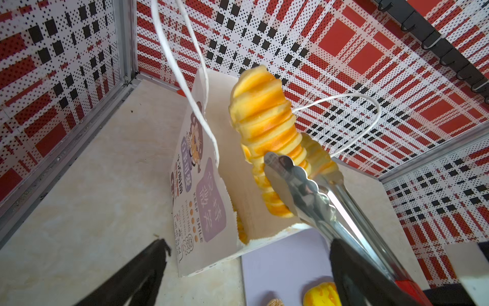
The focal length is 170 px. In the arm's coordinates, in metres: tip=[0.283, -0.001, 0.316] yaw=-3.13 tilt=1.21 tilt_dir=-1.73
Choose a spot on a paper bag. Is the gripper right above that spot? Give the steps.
Paper bag: pixel (207, 188)
Where the gripper would land: (173, 292)
Error right in the picture ≈ -0.012 m (as if seen from straight overhead; perspective puts the point's pixel right of the landing spot)
Error up in the picture ≈ 0.071 m
Picture right, in the arm's axes = (cos(yaw), sin(yaw)) = (cos(-3.13), sin(-3.13)) = (-1.000, -0.012)
Picture up, in the arm's axes = (-sin(yaw), cos(yaw)) = (0.012, -1.000)
Move = error right × picture right + error up × picture up = -0.012 × (-1.000, -0.012) + 0.071 × (0.012, -1.000) = (0.013, -0.071) m
Goal = tip + move = (0.283, -0.001) + (0.013, -0.071) = (0.296, -0.072) m
Length of the move = √(0.013² + (-0.071)²) = 0.072 m
Lined up (within 0.02 m)? 0.072 ≥ 0.02, so no
